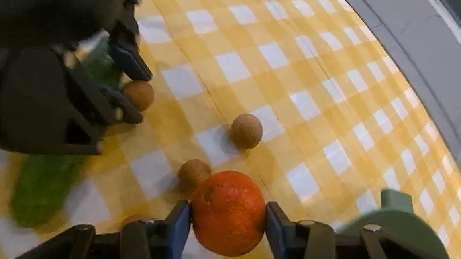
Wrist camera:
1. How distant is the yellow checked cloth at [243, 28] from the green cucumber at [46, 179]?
approx. 24.6 centimeters
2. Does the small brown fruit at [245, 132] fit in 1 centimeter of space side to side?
nope
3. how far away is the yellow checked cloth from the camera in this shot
approx. 31.3 centimeters
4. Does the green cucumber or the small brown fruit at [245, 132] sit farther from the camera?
the small brown fruit
